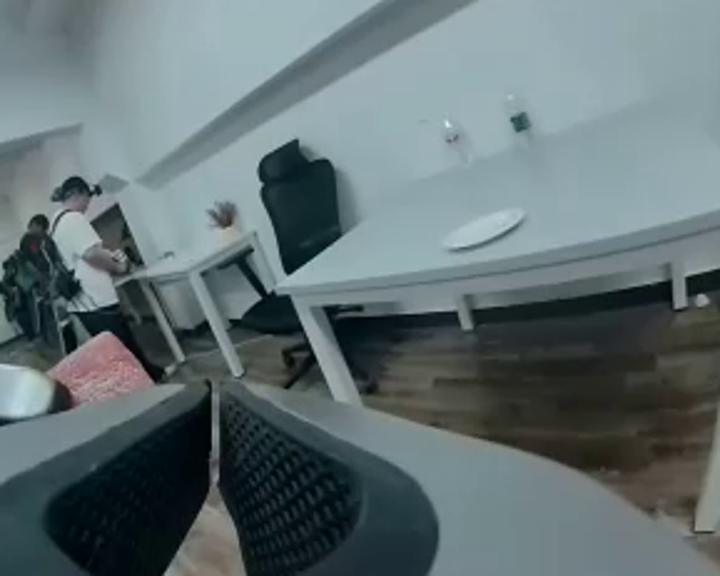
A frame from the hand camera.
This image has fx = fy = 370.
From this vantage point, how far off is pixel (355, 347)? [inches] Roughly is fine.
Approximately 82 inches.

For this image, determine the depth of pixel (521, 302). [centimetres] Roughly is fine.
It's 178 centimetres away.

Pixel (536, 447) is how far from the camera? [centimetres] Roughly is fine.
119 centimetres or so.

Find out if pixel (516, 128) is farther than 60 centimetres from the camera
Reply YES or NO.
YES

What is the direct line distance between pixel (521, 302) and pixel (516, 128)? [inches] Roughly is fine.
My estimate is 30 inches.

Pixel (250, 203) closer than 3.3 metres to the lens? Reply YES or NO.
YES

